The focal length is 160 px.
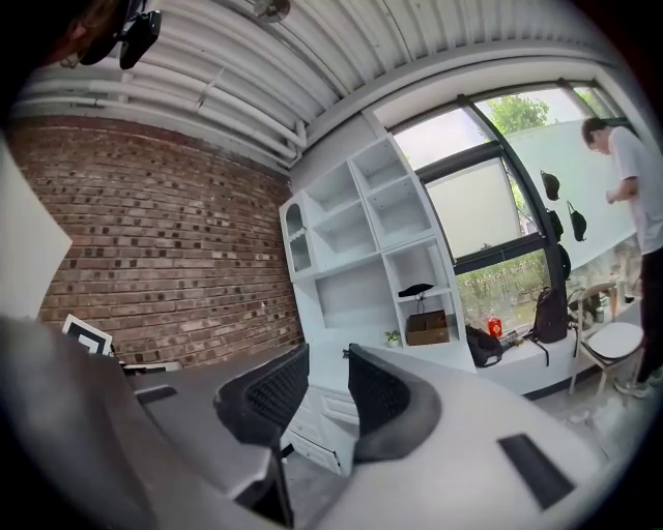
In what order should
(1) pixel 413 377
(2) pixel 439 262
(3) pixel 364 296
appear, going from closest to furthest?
(1) pixel 413 377
(2) pixel 439 262
(3) pixel 364 296

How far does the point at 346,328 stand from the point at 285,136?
1674mm

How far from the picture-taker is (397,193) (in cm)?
78.9

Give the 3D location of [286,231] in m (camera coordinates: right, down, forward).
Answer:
(-0.341, -0.291, 1.158)

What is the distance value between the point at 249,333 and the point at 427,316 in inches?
41.00

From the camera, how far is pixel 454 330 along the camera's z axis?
632 mm

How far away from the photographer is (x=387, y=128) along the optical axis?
1.236 metres

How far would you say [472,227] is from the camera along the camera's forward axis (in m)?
0.977

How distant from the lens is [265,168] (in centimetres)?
135.6

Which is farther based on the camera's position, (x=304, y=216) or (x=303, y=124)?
(x=303, y=124)

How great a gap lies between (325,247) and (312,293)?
0.400 meters

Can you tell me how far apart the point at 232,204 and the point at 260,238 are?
1.101 ft

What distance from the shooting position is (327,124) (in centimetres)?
120.8

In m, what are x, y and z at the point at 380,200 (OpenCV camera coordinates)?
(0.290, -0.401, 0.843)

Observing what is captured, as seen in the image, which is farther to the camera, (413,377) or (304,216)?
(304,216)

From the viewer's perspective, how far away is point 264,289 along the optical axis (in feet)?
3.507

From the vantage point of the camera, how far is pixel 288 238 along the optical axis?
114.2 cm

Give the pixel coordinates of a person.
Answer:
(632, 165)
